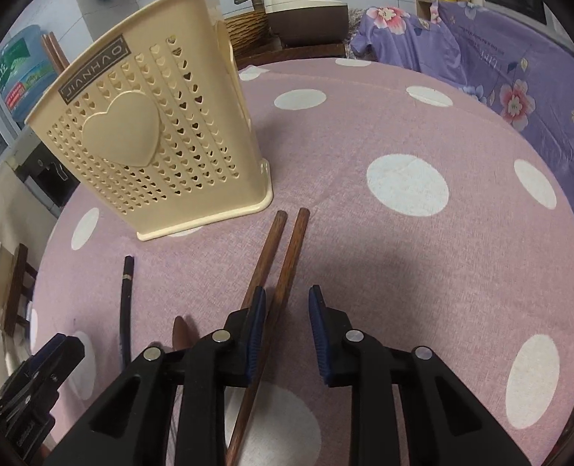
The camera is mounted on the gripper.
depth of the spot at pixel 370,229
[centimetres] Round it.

I'd say 15 centimetres.

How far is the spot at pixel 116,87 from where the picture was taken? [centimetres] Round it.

Estimated at 7 centimetres.

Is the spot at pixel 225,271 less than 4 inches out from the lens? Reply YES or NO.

NO

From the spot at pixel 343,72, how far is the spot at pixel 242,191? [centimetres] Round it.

My estimate is 32 centimetres.

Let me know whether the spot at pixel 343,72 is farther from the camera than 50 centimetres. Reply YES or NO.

NO

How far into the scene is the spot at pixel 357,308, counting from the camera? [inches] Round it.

5 inches, roughly.

